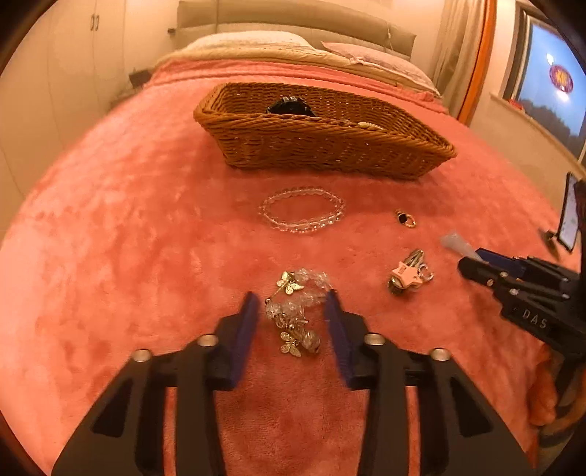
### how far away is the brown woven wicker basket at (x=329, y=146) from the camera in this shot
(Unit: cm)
Roughly 19.1 cm from the viewpoint.

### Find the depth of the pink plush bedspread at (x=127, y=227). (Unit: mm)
The camera is 144 mm from the pink plush bedspread at (x=127, y=227).

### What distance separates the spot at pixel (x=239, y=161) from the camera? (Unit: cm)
Approximately 19.8 cm.

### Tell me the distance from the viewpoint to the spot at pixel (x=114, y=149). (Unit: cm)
It's about 22.9 cm away.

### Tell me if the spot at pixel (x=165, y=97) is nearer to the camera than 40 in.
Yes.

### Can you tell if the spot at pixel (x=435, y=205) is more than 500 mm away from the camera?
No.

